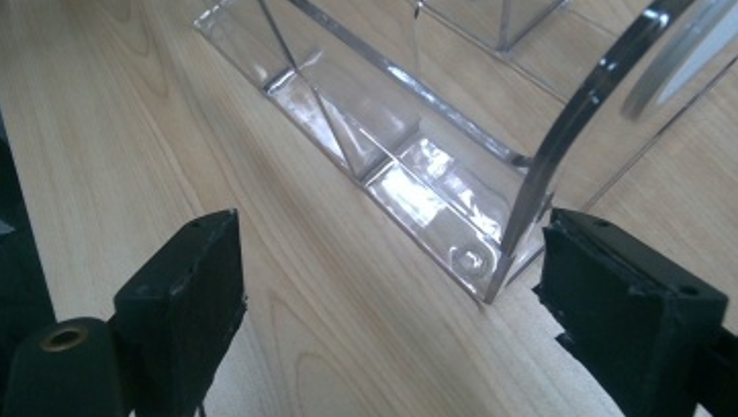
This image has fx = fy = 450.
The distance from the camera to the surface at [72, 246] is 226 mm.
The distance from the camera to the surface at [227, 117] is 240 mm.
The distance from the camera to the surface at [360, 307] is 189 mm.
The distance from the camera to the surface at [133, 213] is 227 mm.
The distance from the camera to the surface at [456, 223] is 196 mm.
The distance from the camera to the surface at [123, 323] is 65 mm.
